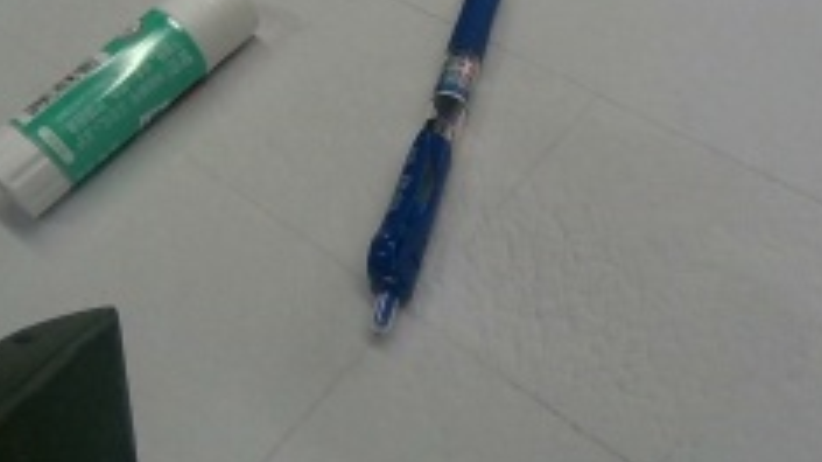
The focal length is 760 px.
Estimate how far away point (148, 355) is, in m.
0.204
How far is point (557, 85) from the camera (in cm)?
23.8
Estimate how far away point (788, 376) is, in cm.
18.4
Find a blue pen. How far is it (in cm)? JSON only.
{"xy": [397, 243], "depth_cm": 19.8}
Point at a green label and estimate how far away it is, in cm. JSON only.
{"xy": [106, 103], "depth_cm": 22.4}
